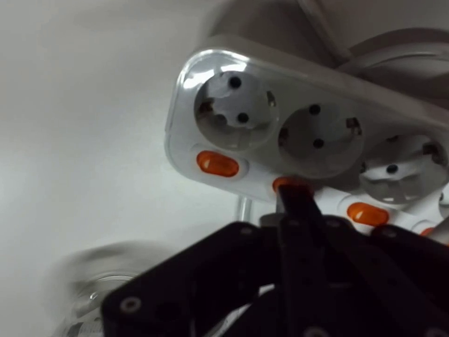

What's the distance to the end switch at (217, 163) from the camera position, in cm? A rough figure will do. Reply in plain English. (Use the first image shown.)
17 cm from the camera.
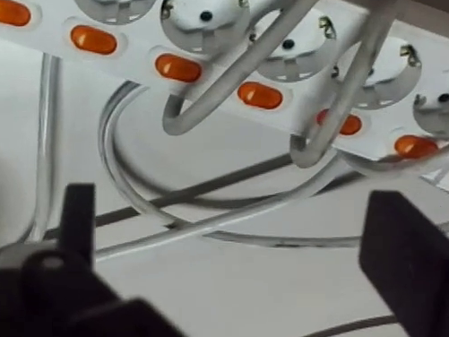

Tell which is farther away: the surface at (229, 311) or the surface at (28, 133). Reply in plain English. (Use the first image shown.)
The surface at (28, 133) is more distant.
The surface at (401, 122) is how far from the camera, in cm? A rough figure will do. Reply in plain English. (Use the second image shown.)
The depth is 33 cm.
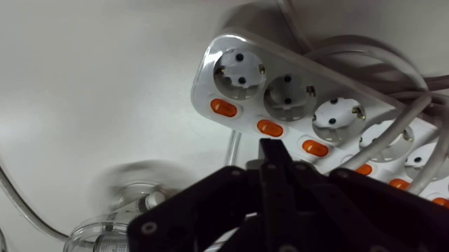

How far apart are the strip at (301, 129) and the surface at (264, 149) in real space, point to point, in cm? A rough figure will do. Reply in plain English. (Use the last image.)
Roughly 7 cm in a straight line.
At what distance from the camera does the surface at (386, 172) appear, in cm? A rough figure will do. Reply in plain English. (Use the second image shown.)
35 cm from the camera.
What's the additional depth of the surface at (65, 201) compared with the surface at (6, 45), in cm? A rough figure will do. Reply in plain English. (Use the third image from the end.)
4 cm behind.
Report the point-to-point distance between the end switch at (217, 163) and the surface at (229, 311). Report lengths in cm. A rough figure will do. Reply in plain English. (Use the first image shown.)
Approximately 8 cm.
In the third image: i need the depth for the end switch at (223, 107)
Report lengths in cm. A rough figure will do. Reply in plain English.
Looks like 21 cm.
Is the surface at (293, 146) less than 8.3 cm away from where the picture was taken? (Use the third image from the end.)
Nope.
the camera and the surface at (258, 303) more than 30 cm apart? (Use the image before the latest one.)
Yep.
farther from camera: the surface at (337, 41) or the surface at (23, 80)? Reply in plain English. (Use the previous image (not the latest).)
the surface at (23, 80)
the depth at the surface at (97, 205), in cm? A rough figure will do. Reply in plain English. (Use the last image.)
I'd say 32 cm.
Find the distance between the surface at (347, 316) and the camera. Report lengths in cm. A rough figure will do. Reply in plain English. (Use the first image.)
Maybe 8 cm.
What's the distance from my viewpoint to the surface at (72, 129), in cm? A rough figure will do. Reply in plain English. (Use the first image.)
Close to 23 cm.
